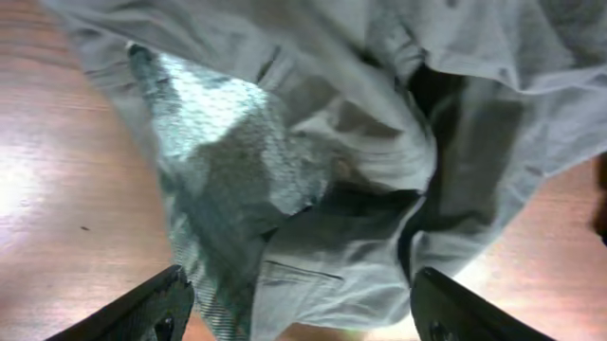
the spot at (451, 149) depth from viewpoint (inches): 7.9
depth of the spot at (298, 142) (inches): 9.0
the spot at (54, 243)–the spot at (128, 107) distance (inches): 6.3
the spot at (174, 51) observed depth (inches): 7.0
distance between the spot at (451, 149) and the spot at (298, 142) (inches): 4.1
